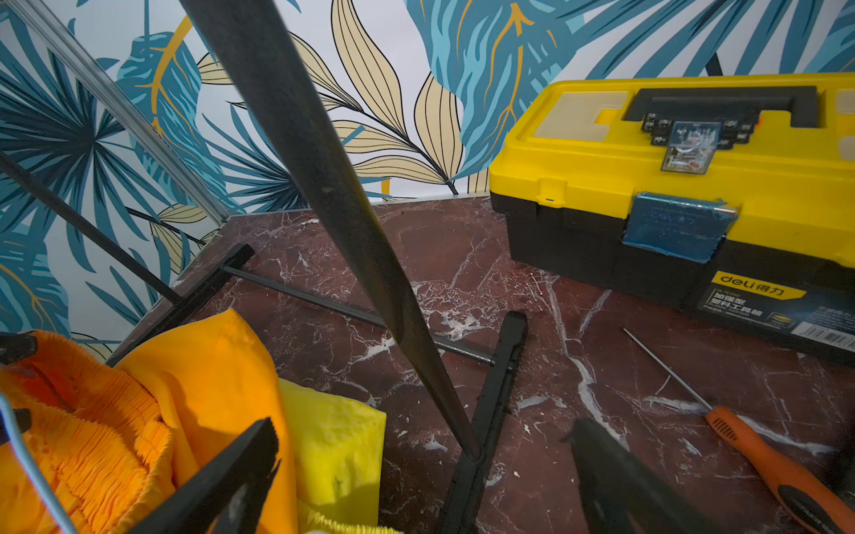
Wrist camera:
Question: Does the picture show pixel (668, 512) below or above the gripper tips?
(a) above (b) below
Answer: b

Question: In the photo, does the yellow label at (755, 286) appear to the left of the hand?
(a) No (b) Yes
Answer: a

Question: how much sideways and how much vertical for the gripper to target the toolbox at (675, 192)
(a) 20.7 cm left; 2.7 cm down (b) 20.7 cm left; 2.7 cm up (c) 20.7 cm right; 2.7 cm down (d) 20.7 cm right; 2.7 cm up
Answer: d

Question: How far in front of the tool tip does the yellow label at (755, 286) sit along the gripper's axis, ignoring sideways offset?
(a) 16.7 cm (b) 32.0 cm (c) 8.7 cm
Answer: a

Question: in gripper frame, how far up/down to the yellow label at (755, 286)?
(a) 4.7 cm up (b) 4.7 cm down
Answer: b

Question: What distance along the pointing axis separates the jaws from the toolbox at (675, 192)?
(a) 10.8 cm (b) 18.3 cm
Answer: b

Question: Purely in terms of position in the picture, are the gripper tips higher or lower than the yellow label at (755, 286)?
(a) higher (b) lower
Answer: b

